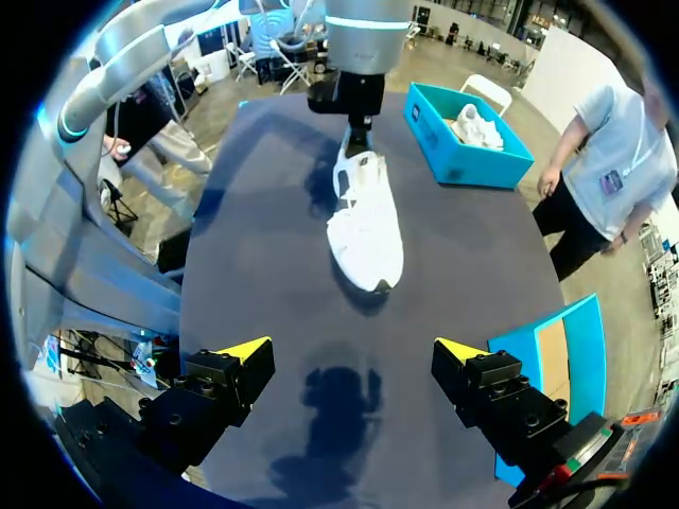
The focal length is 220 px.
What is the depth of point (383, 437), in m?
0.31
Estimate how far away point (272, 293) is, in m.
0.40
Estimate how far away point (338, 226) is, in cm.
34.0
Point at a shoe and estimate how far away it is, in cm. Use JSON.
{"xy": [364, 233], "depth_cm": 31.0}
